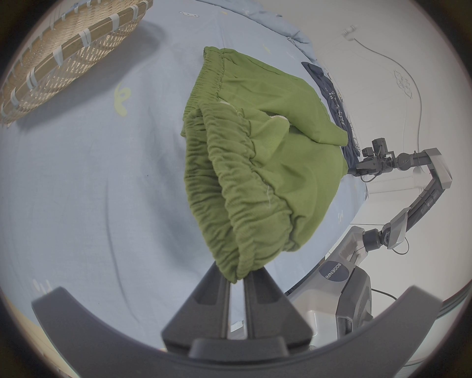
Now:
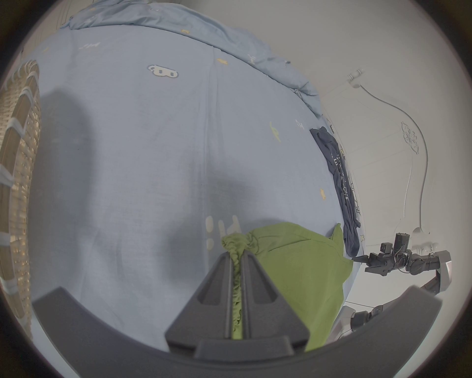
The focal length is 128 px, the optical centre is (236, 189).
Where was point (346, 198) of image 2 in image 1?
[343, 124]
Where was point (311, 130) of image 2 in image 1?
[302, 62]
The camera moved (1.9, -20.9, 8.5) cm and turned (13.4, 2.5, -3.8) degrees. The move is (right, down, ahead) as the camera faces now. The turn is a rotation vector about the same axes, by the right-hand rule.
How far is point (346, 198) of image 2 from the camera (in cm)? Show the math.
In image 1: (343, 124)
Lens distortion: too large to triangulate
Depth ≈ 46.9 cm
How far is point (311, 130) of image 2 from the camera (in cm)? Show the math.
In image 1: (302, 62)
Lens distortion: too large to triangulate
Depth ≈ 42.1 cm
